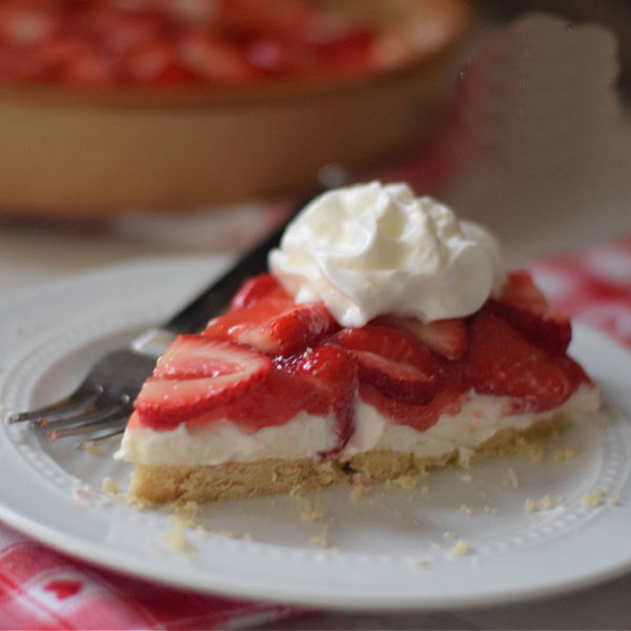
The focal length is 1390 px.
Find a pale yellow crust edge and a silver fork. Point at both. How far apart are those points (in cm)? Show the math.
Pale yellow crust edge: at (309, 471), depth ≈ 32.3 cm
Silver fork: at (138, 362), depth ≈ 34.8 cm
Gap in the image plane ≈ 5.0 cm
Depth gap = 34.8 - 32.3 = 2.5 cm
Distance = sqrt(gap in the image plane^2 + depth gap^2) = sqrt(5.0^2 + 2.5^2) = 5.6 cm
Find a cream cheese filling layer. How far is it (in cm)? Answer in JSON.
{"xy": [325, 432], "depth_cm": 32.2}
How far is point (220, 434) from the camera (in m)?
0.314
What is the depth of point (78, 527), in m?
0.282
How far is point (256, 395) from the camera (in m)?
0.313
